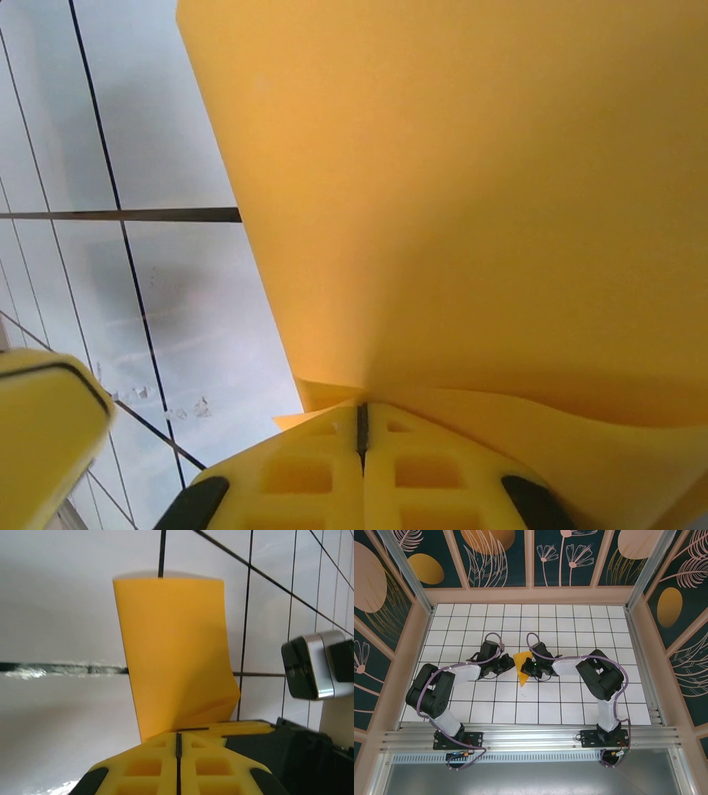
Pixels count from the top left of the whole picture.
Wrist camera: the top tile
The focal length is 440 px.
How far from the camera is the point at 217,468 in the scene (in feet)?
0.218

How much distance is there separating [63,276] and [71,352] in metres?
0.063

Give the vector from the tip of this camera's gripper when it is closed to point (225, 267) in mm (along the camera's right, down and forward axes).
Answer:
(-38, -35, 28)

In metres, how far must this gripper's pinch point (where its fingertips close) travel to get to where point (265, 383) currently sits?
0.039

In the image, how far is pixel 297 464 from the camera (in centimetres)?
7.0

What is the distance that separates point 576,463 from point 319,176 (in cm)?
6.5

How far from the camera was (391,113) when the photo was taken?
0.072 m

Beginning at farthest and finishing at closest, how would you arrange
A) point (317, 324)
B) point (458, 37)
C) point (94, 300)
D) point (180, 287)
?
1. point (94, 300)
2. point (180, 287)
3. point (317, 324)
4. point (458, 37)

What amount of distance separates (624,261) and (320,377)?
69 millimetres

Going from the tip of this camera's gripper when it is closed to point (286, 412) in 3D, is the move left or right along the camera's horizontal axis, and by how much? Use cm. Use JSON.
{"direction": "left", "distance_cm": 2.0}

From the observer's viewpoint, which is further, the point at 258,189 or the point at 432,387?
the point at 258,189

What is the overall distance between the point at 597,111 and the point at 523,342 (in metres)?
0.033

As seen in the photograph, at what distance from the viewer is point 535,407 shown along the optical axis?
0.213 feet

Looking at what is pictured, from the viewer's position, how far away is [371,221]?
0.260ft

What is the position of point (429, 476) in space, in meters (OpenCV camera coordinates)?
(0.012, 0.034, 0.070)

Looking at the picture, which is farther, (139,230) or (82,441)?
(139,230)

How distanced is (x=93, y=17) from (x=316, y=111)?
10.7 cm

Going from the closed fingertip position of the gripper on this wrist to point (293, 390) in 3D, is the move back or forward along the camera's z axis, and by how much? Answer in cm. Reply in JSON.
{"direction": "forward", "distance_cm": 2.0}

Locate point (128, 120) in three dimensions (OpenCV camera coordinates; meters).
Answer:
(-0.073, -0.048, 0.140)

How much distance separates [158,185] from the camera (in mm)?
137

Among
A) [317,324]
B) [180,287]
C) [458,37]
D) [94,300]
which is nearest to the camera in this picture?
[458,37]

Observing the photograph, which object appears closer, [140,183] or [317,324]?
[317,324]

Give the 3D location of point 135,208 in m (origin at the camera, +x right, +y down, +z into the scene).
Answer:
(-0.077, -0.022, 0.153)

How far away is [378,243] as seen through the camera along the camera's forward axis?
0.080 metres

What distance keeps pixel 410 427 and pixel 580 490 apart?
0.093 ft

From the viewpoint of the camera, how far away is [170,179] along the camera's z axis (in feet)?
0.428

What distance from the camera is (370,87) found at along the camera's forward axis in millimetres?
74
